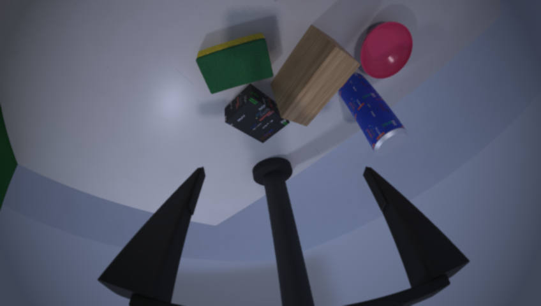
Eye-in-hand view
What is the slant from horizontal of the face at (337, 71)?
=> 0°.
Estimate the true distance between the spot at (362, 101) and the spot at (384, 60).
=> 10 cm.
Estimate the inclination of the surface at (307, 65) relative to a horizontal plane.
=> 90°.
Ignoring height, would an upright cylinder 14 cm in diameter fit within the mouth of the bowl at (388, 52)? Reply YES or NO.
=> NO.
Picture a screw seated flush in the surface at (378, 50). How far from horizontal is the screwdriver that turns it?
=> 90°.
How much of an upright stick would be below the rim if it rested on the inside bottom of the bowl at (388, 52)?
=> 2 cm.
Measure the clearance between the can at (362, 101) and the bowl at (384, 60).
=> 1 cm.
